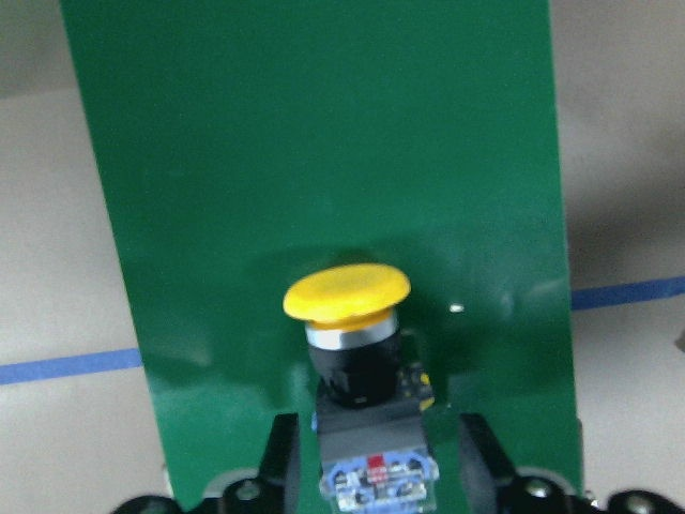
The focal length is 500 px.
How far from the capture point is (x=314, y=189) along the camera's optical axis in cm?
16.0

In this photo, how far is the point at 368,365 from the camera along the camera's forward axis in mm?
148

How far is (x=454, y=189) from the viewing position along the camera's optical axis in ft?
0.528

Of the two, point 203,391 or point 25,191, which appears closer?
point 203,391

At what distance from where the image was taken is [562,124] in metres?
0.229

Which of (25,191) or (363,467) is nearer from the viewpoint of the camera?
(363,467)

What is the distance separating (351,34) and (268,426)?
133mm

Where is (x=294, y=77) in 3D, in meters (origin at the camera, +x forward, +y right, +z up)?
(0.154, -0.016, 0.055)

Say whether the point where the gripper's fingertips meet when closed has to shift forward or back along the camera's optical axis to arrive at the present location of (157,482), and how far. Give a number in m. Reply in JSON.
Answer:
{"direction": "forward", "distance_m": 0.096}

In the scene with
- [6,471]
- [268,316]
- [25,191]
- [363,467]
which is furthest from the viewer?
[6,471]

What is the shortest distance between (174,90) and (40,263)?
0.135 metres

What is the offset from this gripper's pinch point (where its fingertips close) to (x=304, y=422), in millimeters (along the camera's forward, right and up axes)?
(13, -27, 0)

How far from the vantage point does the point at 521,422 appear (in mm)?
176

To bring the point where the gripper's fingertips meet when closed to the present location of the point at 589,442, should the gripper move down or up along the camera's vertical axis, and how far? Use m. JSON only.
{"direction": "down", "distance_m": 0.039}

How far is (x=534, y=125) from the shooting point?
0.158 m

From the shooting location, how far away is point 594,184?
0.234 meters

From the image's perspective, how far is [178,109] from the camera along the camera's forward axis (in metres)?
0.154

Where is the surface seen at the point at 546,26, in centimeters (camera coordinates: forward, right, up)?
(15.3, 6.2, 7.1)

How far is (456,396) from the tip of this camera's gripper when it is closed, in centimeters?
3.1

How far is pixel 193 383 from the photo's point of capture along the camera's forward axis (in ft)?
0.556

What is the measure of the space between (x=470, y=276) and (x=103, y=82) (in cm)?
13.2

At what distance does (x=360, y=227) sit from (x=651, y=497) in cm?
10.3

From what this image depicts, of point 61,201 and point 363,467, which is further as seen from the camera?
point 61,201

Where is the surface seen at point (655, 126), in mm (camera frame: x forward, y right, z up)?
(230, 144, 60)

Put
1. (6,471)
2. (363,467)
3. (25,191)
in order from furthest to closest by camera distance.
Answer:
(6,471)
(25,191)
(363,467)

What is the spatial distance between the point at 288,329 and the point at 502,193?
84mm
